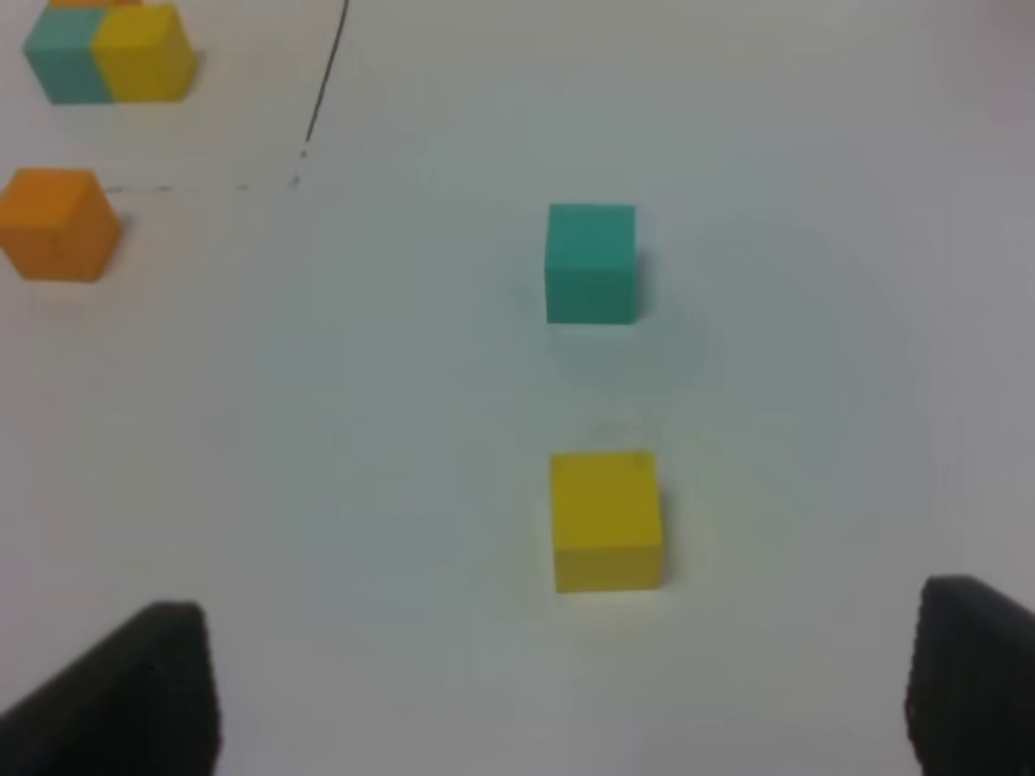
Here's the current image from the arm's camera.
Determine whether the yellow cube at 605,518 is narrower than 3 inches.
Yes.
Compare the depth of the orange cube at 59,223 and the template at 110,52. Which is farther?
The template.
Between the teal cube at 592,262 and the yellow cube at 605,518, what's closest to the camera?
The yellow cube.
